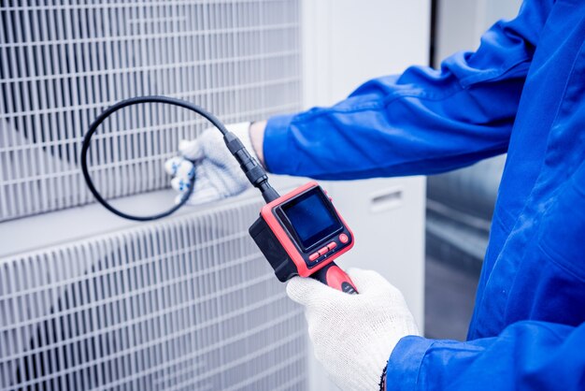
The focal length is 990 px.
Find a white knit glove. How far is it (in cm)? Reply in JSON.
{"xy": [209, 166], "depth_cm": 123.9}
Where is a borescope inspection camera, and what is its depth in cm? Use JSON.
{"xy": [278, 222], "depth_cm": 106.9}
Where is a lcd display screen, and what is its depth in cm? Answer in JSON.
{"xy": [311, 218], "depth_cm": 109.8}
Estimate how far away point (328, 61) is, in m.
1.330
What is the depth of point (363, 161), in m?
1.247
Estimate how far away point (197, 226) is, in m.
1.261
